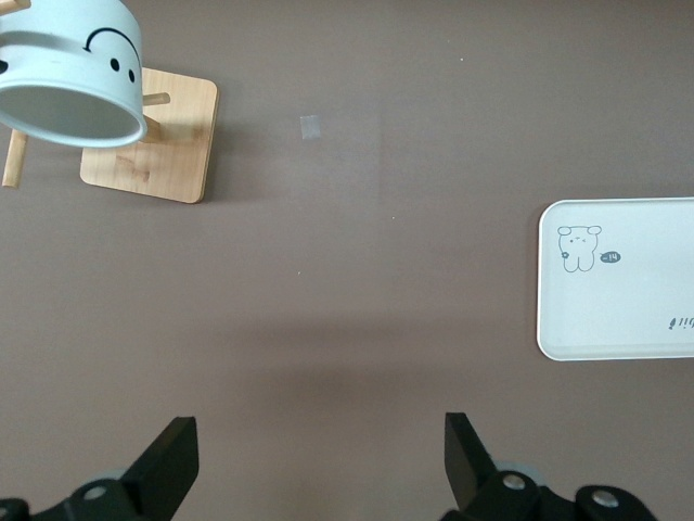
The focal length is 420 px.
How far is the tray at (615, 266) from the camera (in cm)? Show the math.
True size ~ 21.9 cm
Edge pixels: (615, 200), (615, 358)
Apparent size = 358 - 200 = 158 px
Depth = focal length * true size / apparent size = 420 * 21.9 / 158 = 58.2 cm
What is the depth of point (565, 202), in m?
0.560
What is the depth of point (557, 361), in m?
0.583
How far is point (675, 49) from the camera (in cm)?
54.4
